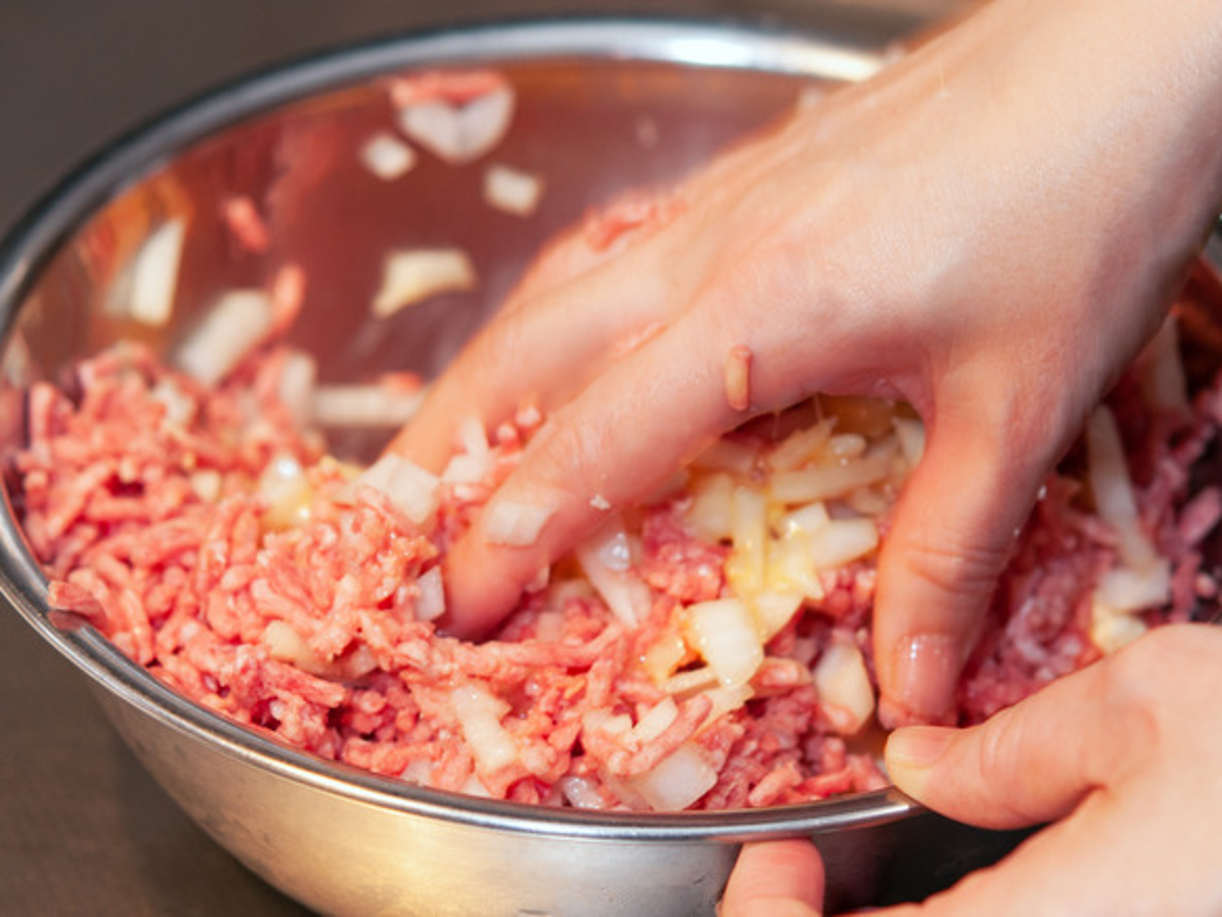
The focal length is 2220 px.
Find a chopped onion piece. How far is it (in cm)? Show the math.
Location: (1116, 488)
Edges: (1093, 411), (1139, 568)
Apparent size = sqrt((1139 - 1093)^2 + (568 - 411)^2) = 164 px
Physical size: about 3.1 cm
Distance from the camera = focal length * physical size / apparent size = 2220 * 3.1 / 164 = 42.0 cm
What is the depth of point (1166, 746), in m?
0.300
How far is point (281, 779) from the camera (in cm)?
33.5
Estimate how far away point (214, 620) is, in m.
0.384
